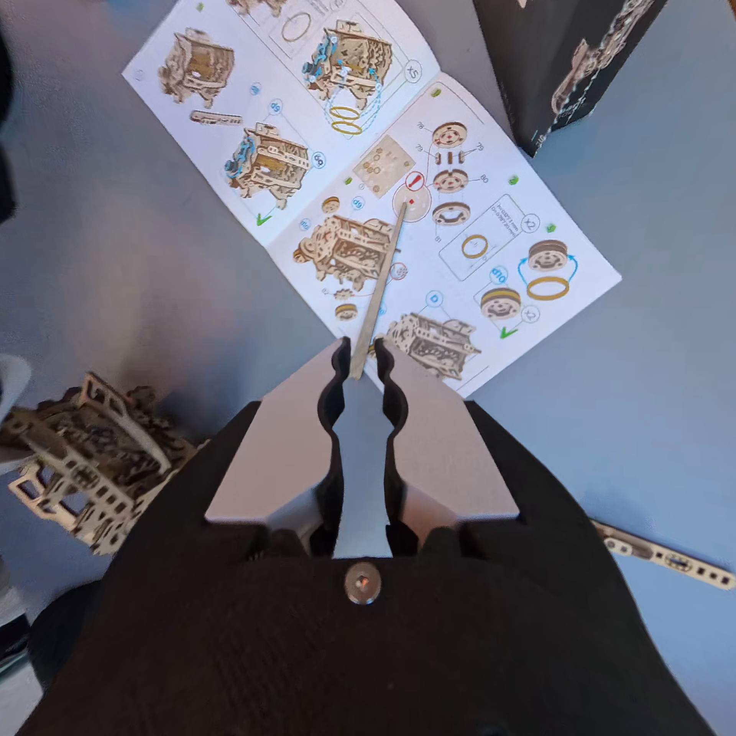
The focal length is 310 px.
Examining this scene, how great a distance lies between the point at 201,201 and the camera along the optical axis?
203 mm

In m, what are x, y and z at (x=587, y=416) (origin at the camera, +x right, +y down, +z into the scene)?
(0.124, 0.027, 0.175)

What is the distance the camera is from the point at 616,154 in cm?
16.2

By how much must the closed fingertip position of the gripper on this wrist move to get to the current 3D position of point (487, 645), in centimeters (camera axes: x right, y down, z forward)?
(1.8, 5.2, -11.0)

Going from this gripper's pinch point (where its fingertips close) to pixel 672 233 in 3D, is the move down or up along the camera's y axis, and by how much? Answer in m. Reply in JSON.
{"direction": "up", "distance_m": 0.057}

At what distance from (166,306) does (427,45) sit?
0.222 meters

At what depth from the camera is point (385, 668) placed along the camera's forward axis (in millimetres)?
42

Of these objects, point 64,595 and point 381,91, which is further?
point 64,595

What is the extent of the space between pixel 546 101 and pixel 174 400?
26.8 cm

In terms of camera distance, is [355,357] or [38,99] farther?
[38,99]

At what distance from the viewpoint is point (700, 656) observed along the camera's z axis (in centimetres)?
17.5

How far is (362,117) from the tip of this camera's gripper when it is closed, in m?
0.133

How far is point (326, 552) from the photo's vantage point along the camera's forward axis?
20.2 centimetres

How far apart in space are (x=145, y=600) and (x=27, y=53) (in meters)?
0.367

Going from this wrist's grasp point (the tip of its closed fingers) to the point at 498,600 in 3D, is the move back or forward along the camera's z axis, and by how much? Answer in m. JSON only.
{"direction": "back", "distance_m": 0.105}

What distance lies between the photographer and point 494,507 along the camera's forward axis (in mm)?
65

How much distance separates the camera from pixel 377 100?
0.175 meters

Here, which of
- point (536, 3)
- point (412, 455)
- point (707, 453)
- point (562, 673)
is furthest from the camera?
point (707, 453)

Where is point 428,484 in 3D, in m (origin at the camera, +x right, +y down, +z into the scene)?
(0.014, 0.026, 0.070)

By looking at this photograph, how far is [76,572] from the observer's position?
0.805 ft

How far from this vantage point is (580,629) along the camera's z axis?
45mm

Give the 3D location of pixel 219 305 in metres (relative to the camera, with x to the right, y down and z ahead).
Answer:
(-0.100, -0.042, 0.207)

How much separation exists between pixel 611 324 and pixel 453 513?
16.5 cm

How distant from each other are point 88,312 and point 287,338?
15.4cm

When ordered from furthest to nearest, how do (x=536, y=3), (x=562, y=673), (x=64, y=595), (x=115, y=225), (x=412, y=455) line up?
(x=64, y=595), (x=115, y=225), (x=536, y=3), (x=412, y=455), (x=562, y=673)

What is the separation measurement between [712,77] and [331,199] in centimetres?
20.0
